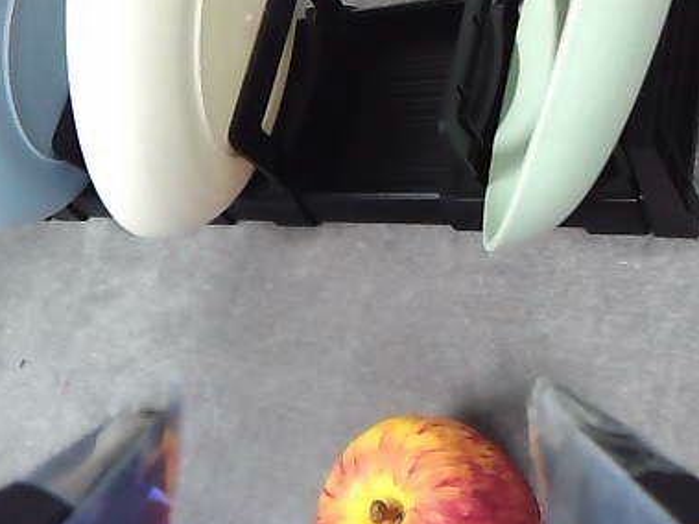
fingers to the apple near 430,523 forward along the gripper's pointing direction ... 9.3 cm
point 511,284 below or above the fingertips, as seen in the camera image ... above
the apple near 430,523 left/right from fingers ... right 2.2 cm
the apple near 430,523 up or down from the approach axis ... down
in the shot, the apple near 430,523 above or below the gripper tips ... below
